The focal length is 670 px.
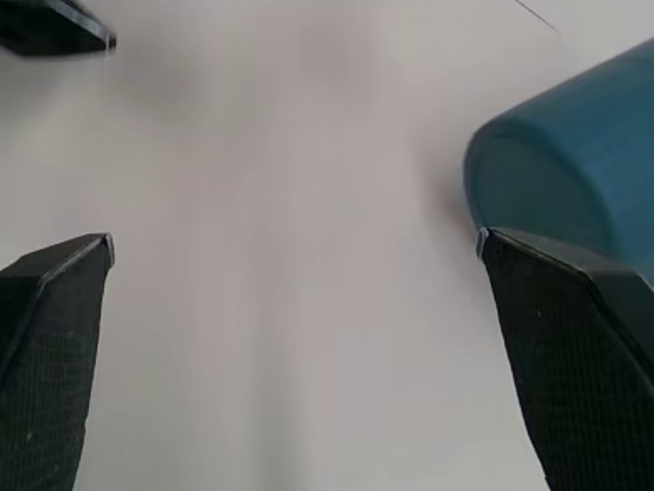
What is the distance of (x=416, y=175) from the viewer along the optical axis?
0.26m

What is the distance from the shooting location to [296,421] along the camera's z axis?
0.21 meters

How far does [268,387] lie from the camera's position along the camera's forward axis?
0.702 feet

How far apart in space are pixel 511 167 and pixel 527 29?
137mm

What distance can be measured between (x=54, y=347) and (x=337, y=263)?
171 mm

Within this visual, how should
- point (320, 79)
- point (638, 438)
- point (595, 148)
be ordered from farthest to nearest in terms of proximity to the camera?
point (320, 79) → point (595, 148) → point (638, 438)

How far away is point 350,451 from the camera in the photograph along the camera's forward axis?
20.5cm

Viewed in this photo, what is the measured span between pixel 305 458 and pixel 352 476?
0.048 feet

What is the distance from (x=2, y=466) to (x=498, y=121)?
18.3cm

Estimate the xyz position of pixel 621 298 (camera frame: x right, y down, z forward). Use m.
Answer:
(0.031, 0.005, 0.073)

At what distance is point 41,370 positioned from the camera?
0.07 meters

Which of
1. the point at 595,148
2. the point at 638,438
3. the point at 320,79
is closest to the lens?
the point at 638,438

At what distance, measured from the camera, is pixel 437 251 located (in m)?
0.25

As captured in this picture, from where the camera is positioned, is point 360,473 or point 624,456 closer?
point 624,456

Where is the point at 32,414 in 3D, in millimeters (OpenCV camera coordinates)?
(-30, 17, 66)

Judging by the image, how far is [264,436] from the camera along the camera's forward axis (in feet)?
0.68

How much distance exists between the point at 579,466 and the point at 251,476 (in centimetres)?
14.0

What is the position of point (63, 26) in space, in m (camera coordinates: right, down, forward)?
(-0.077, -0.064, 0.183)

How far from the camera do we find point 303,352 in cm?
22.1

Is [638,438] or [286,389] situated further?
[286,389]

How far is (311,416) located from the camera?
21.1 centimetres

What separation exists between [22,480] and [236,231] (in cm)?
17.9

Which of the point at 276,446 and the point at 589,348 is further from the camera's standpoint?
the point at 276,446
